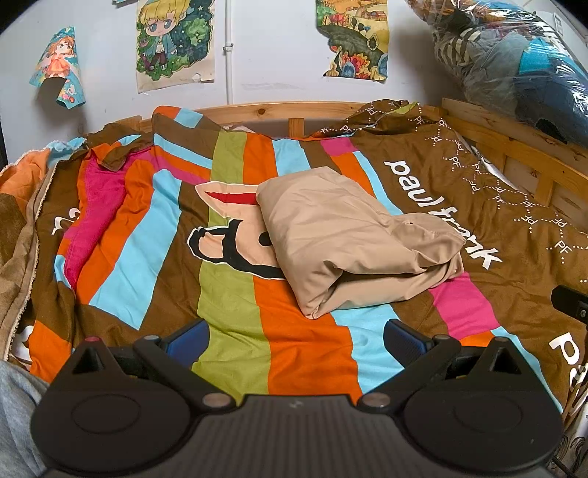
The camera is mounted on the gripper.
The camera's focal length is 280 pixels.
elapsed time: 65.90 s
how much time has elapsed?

65.90 s

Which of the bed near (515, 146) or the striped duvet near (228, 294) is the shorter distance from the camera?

striped duvet

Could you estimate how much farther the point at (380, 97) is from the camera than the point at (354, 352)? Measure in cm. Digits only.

54.2

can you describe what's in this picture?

a wooden-framed bed is covered with a brown bedspread that has bright stripes and a cartoon face on it, and a crumpled beige fabric item lies on top. colorful pictures hang on the white wall behind, and a shiny, bulging plastic bag is at the upper right. black gripper parts with blue pads show at the bottom.

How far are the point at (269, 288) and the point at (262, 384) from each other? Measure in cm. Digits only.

15.1

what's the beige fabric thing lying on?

it's lying on a bed with a colorful striped cover.

